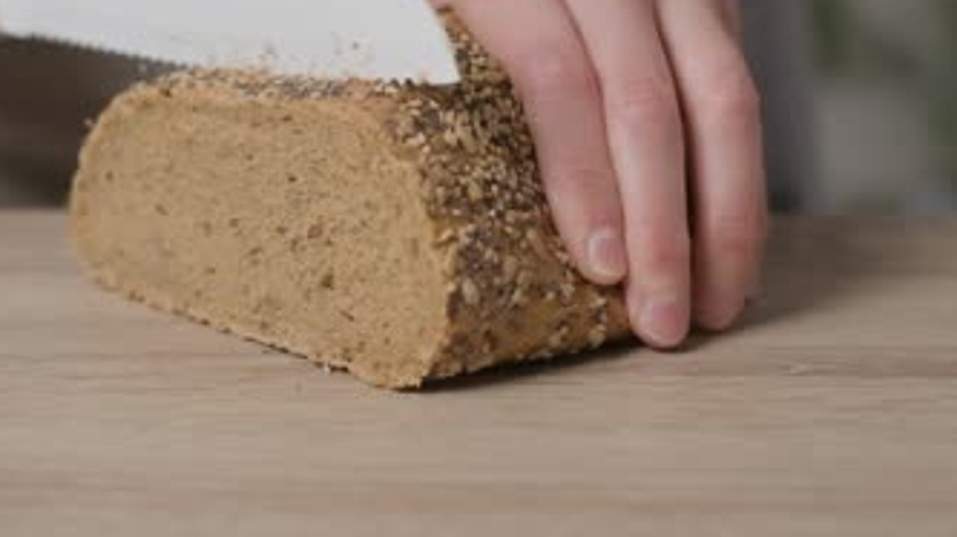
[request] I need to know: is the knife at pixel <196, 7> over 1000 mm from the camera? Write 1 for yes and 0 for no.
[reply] 0
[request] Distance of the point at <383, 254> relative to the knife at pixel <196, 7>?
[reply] 96 mm.
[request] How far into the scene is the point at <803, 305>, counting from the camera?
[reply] 838 mm.
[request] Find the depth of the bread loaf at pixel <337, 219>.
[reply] 786 mm.
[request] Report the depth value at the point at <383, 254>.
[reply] 773 mm.
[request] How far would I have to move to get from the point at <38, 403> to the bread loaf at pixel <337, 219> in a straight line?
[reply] 91 mm.
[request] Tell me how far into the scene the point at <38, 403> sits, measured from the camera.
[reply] 746 mm.
